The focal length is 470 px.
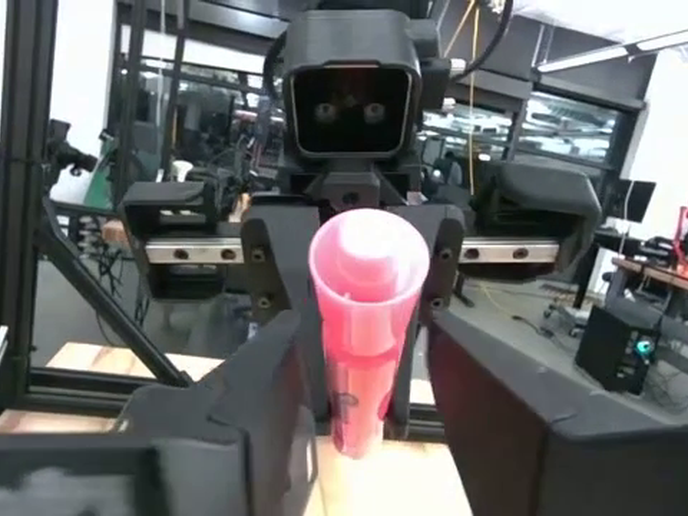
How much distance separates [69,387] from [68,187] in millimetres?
1511

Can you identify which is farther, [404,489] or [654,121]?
[654,121]

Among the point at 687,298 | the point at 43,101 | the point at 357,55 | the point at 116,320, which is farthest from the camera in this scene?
the point at 687,298

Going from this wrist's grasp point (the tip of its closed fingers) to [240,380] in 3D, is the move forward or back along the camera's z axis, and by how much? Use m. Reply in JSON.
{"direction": "back", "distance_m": 0.040}

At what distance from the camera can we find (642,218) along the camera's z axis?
157.91 inches

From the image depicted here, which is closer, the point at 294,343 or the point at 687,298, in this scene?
the point at 294,343

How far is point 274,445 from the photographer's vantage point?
0.245 ft

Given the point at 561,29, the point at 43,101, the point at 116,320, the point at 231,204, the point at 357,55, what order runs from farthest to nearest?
the point at 561,29 → the point at 231,204 → the point at 116,320 → the point at 43,101 → the point at 357,55

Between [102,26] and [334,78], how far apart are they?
4.13 meters

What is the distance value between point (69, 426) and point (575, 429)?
2.021 ft

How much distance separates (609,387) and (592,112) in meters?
3.20

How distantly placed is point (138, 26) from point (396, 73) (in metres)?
1.71

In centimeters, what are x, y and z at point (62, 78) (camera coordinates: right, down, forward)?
(-203.7, -130.0, 325.4)

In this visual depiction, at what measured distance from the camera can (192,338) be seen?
2.31 meters

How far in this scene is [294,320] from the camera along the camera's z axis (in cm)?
9.8

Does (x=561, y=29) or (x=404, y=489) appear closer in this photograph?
(x=404, y=489)

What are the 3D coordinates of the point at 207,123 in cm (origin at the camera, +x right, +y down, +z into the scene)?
(-122.6, -119.9, 410.8)

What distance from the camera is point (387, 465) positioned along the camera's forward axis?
23.45 inches

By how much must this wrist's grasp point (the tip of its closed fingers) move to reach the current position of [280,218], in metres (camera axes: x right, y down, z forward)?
(-0.030, -0.032, 0.058)

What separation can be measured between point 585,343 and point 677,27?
8.278ft

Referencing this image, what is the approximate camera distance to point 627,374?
324.6cm

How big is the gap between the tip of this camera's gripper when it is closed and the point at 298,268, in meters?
0.06

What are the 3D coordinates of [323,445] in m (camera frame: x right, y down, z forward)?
(-0.028, 0.243, 0.607)

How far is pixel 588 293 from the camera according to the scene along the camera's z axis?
4.66 meters

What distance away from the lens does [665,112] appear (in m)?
4.73

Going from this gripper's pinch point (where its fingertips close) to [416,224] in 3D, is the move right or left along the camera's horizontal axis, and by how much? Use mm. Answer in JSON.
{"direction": "right", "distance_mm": 20}

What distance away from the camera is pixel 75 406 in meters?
0.56
